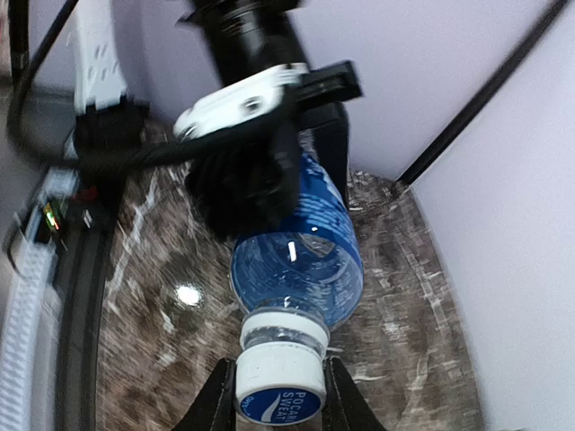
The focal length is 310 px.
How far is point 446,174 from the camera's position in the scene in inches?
29.12

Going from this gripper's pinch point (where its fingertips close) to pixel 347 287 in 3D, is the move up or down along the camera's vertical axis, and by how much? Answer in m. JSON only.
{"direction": "up", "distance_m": 0.023}

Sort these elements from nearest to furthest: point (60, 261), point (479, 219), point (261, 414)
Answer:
point (261, 414), point (60, 261), point (479, 219)

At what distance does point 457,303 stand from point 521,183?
0.32m

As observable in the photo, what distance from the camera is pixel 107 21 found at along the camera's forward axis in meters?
0.28

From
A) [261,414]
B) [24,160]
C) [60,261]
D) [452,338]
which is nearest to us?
[261,414]

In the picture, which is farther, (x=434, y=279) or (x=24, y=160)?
(x=434, y=279)

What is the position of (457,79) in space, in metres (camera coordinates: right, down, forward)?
(0.428, -0.328, 0.602)

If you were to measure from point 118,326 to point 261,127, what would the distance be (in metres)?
0.35

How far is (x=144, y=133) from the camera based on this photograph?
1.723ft

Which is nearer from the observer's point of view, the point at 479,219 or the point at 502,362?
the point at 502,362

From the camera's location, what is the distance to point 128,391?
287 mm

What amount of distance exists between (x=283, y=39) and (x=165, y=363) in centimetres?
35.7

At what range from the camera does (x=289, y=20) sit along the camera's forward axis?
151 millimetres

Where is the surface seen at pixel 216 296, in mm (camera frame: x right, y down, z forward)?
(-87, 111, 410)

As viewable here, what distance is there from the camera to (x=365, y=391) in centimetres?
41.2

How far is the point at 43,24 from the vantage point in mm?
392

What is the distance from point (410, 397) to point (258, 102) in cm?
53.6

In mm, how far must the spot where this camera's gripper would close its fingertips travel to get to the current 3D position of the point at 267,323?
18

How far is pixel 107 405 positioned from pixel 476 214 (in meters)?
0.80

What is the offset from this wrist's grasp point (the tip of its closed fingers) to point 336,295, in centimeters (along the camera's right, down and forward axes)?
(2.2, -2.1, 2.3)

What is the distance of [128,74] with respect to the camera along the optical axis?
1.676 ft

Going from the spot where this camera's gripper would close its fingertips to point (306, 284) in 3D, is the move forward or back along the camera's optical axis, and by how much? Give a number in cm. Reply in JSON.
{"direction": "forward", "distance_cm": 1.8}

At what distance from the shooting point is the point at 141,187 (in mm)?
457

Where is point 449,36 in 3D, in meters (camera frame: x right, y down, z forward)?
(0.361, -0.381, 0.505)

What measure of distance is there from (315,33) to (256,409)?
57.1 centimetres

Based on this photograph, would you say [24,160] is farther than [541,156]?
No
